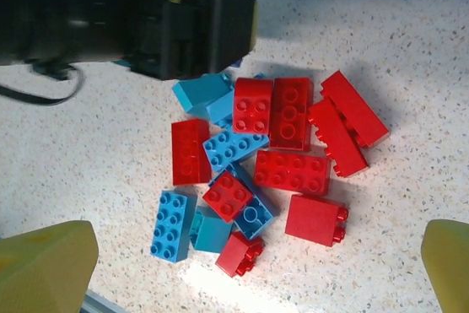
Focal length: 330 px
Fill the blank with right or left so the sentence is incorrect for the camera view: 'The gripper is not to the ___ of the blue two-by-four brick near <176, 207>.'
Right.
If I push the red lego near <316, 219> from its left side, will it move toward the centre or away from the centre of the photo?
Away from the centre.
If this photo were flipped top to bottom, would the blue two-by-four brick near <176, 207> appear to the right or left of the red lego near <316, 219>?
Left.
